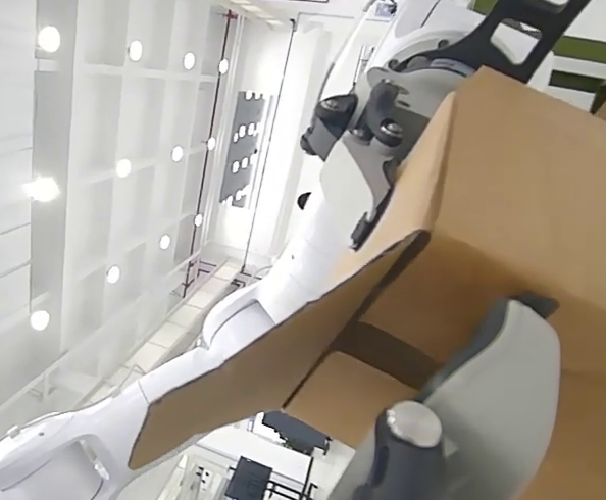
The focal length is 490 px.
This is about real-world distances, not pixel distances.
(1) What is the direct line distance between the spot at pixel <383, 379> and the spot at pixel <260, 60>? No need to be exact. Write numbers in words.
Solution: six hundred forty-seven centimetres
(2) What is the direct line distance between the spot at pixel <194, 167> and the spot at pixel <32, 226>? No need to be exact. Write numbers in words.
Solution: two hundred fifty-two centimetres
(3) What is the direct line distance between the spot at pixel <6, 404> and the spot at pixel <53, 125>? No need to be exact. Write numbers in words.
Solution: two hundred seventy-seven centimetres
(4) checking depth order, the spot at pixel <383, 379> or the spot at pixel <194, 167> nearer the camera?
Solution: the spot at pixel <383, 379>
